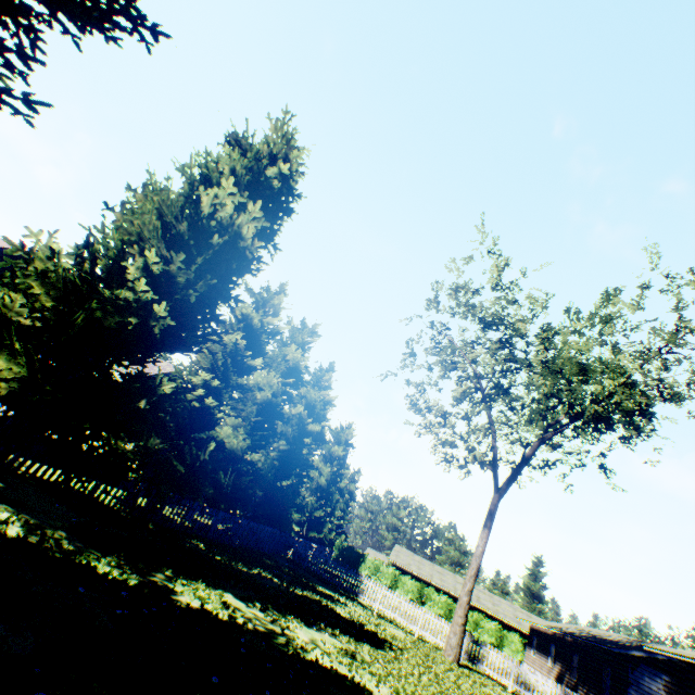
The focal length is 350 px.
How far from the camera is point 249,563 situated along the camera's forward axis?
13836 millimetres

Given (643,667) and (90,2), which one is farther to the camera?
(643,667)

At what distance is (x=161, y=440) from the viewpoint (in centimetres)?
1255

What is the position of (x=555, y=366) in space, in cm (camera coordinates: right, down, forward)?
(1272, 116, 2125)

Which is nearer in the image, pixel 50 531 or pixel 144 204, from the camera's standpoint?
pixel 50 531

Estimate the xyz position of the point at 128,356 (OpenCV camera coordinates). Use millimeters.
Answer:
(-5923, 250, 9406)

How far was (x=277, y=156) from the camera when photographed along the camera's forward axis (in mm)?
12602

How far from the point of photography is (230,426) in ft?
59.7

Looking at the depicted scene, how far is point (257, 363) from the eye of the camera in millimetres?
14609

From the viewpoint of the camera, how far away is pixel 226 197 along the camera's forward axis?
10828 millimetres

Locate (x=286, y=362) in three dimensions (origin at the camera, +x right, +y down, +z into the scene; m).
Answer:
(-3.56, 0.85, 20.19)

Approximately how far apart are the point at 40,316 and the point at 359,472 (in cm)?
4887

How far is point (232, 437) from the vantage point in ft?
55.0

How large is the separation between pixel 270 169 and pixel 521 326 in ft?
44.9

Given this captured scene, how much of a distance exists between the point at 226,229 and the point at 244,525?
43.4ft

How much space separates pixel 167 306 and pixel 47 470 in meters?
5.90

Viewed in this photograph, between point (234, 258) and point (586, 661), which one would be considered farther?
point (586, 661)

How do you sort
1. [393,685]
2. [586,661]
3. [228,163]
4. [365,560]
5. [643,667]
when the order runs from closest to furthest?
[393,685] < [228,163] < [643,667] < [586,661] < [365,560]

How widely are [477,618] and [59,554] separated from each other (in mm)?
46681

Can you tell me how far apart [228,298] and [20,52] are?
6.41 metres

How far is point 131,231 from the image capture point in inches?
374

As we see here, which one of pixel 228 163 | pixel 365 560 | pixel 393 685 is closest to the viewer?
pixel 393 685

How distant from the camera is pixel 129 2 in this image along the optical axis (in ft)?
19.8
